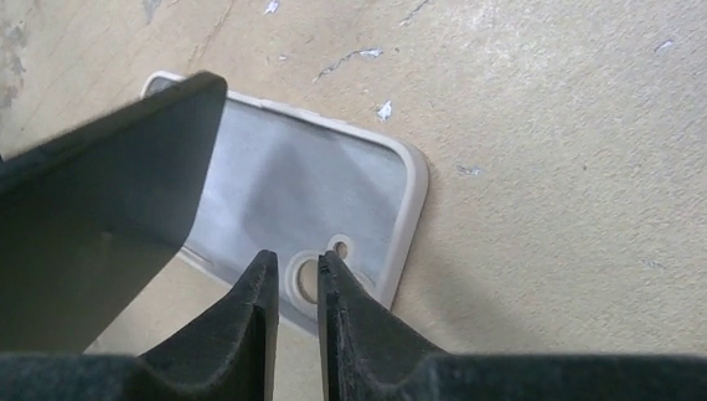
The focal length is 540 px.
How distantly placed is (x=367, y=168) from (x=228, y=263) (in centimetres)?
8.1

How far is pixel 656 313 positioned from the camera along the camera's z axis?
142 mm

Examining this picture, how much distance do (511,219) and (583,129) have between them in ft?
0.102

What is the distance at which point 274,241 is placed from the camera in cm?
21.4

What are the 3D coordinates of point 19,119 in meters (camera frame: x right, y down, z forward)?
(-0.228, -0.055, 0.346)

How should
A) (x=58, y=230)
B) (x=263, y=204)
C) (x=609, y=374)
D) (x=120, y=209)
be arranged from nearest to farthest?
(x=609, y=374) → (x=58, y=230) → (x=120, y=209) → (x=263, y=204)

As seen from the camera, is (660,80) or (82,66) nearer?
(660,80)

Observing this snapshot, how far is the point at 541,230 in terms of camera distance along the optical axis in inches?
6.22

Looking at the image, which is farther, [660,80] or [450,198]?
[450,198]

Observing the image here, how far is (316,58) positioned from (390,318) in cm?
13.1

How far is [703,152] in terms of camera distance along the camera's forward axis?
137mm

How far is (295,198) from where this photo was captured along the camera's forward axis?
0.680ft

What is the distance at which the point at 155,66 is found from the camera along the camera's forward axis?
0.260 metres

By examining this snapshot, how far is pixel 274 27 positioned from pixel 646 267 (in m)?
0.155

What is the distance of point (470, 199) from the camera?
0.557 ft

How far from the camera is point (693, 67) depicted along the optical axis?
139 mm

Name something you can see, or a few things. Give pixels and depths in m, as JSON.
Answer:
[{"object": "phone case", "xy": [319, 173], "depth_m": 0.201}]

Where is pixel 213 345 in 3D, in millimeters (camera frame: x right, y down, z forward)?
(-22, 22, 81)
